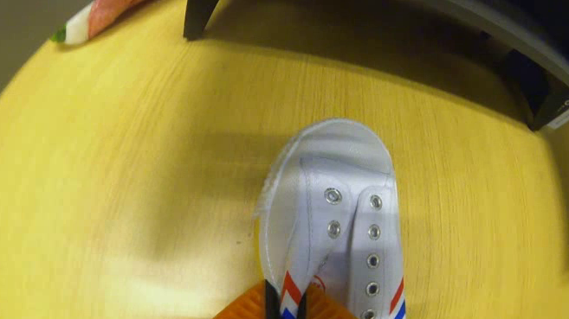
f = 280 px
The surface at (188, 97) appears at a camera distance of twenty-three centimetres.
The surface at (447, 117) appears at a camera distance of twenty-five centimetres.
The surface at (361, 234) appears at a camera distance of fifteen centimetres.
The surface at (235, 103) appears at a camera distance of twenty-three centimetres.
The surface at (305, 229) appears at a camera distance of fourteen centimetres.
